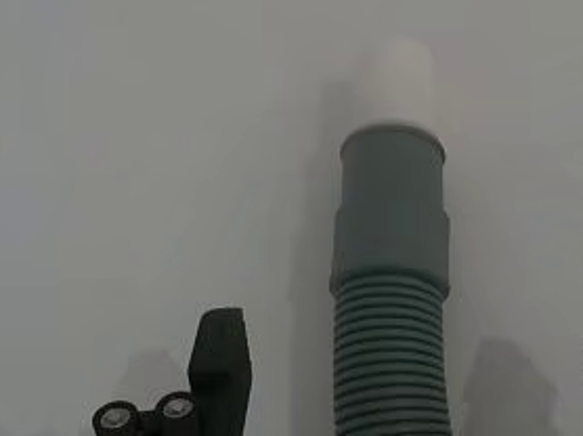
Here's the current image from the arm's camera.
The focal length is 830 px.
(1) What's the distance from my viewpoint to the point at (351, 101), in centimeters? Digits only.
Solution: 22.4
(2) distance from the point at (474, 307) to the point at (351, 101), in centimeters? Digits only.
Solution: 6.6
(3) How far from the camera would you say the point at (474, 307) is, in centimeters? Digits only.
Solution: 19.6
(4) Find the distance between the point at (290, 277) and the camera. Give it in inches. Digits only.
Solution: 8.1
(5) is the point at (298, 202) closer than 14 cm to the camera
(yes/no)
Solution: No
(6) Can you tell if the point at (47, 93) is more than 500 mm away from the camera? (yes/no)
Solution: No
